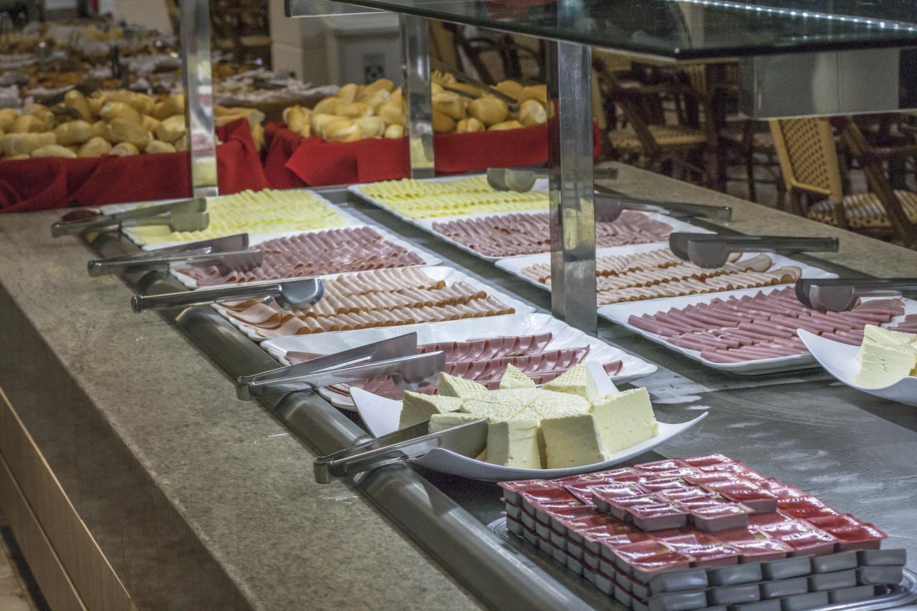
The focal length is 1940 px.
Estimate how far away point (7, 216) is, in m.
3.220
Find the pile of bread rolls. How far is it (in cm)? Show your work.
Position in the image: (390, 111)
Opposite edges: (284, 118), (546, 104)
Apparent size = √((546 - 284)² + (118 - 104)²) = 262 px
Real size ≈ 49.3 cm
Depth = focal length · real size / apparent size = 1940 · 49.3 / 262 = 365.0 cm
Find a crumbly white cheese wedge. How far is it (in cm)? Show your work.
Position in the image: (625, 418)
Opposite edges: (595, 423), (652, 414)
Apparent size = √((652 - 595)² + (423 - 414)²) = 58 px
Real size ≈ 5.4 cm
Depth = focal length · real size / apparent size = 1940 · 5.4 / 58 = 180.6 cm
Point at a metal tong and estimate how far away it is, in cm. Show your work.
Position in the image: (349, 368)
Opposite edges: (236, 386), (445, 355)
Apparent size = √((445 - 236)² + (386 - 355)²) = 211 px
Real size ≈ 22.1 cm
Depth = focal length · real size / apparent size = 1940 · 22.1 / 211 = 203.2 cm
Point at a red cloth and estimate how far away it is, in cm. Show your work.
Position in the image: (396, 159)
Opposite edges: (267, 162), (599, 145)
Apparent size = √((599 - 267)² + (162 - 145)²) = 332 px
Real size ≈ 60.7 cm
Depth = focal length · real size / apparent size = 1940 · 60.7 / 332 = 354.7 cm
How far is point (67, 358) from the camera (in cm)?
230.9
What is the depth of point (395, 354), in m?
2.078
